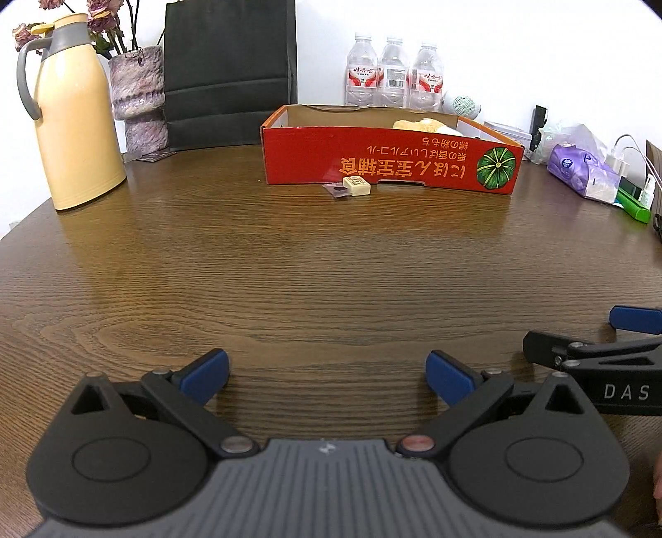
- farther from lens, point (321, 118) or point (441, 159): point (321, 118)
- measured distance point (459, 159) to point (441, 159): 2.4 cm
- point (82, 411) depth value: 6.2 cm
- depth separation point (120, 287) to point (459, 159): 12.6 cm
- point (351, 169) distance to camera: 34.4 cm
